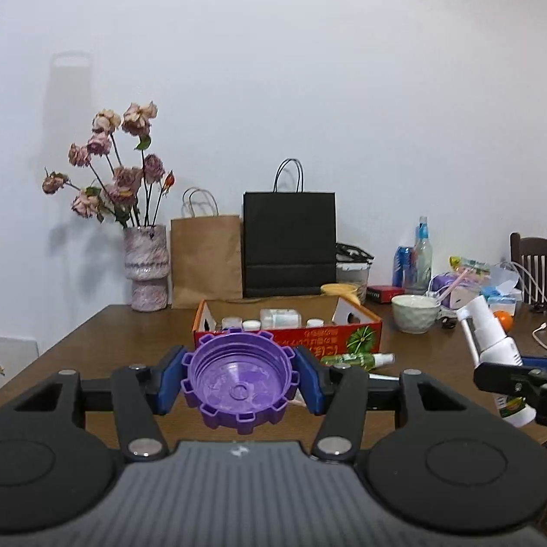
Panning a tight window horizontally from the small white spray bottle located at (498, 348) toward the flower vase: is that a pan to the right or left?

left

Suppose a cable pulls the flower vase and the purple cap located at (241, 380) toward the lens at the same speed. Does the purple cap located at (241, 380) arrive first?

yes

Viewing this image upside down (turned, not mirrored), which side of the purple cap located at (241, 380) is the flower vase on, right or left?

right

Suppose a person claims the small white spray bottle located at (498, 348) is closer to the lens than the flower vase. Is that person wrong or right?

right

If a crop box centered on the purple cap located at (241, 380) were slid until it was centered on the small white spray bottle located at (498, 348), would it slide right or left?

right

